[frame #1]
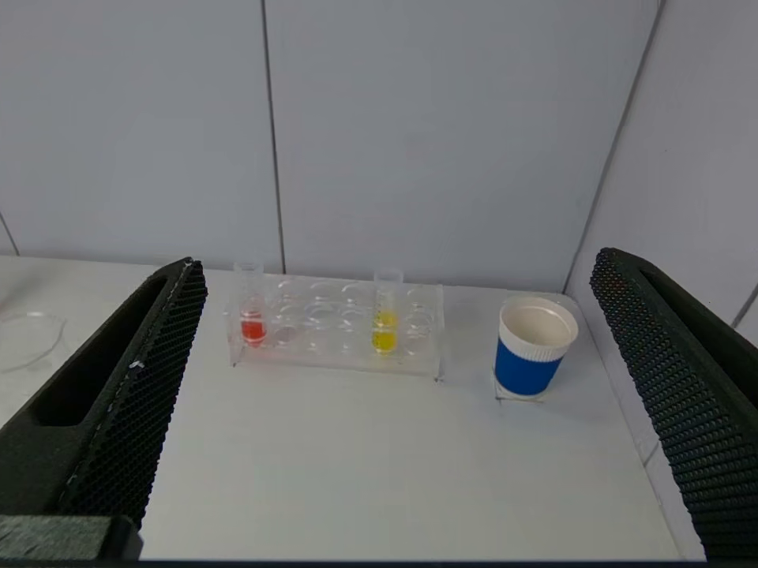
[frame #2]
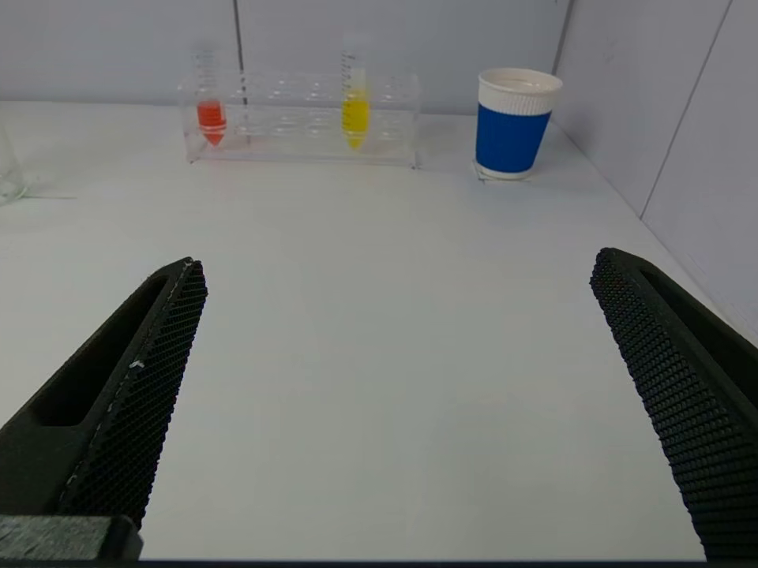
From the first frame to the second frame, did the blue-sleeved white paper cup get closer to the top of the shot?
yes

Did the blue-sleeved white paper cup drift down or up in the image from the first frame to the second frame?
up

